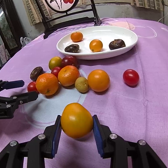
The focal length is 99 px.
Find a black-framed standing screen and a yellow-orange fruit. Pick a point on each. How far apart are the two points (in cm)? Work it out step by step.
Black-framed standing screen: at (66, 12), depth ~ 43.3 cm
Yellow-orange fruit: at (76, 120), depth ~ 9.8 cm
Gap across the image ~ 50.4 cm
Depth gap = 43.3 - 9.8 = 33.5 cm
Total distance = sqrt(gap across the image**2 + depth gap**2) = sqrt(50.4**2 + 33.5**2) = 60.5 cm
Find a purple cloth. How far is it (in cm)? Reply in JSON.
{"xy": [159, 100], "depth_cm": 11.8}
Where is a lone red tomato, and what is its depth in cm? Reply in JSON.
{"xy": [131, 77], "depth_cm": 14.6}
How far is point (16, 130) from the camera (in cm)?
15.8
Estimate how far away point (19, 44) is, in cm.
126.1
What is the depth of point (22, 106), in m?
0.195
